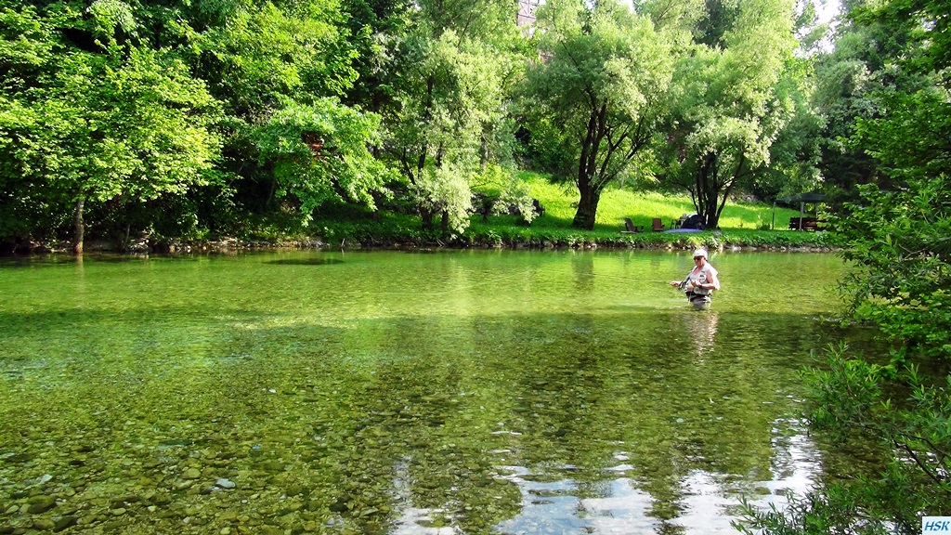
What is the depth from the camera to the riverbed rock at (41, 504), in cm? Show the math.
Edge pixels: (27, 507), (56, 504)
Real size parallel to the image plane ≈ 20.7 cm
Apparent size = √((56 - 27)² + (507 - 504)²) = 29 px
Focal length ≈ 600 px
Distance from the camera = focal length × real size / apparent size = 600 × 20.7 / 29 = 428.3 cm
